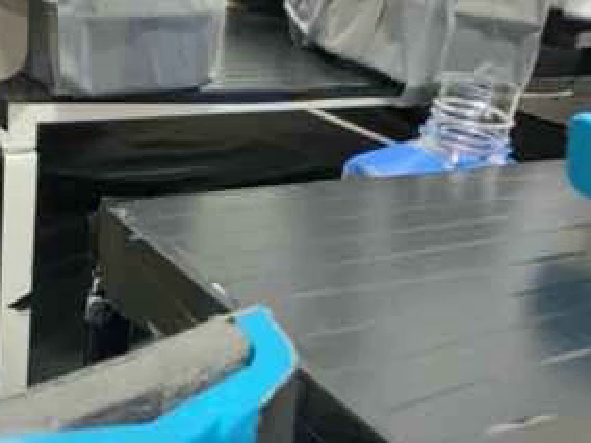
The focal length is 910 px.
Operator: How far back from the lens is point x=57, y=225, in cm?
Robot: 64.1 centimetres
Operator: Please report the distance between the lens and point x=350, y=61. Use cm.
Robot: 52.7 centimetres
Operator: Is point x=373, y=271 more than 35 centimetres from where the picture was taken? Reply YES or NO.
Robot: NO
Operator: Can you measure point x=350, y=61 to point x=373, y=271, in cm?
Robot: 28.5 centimetres
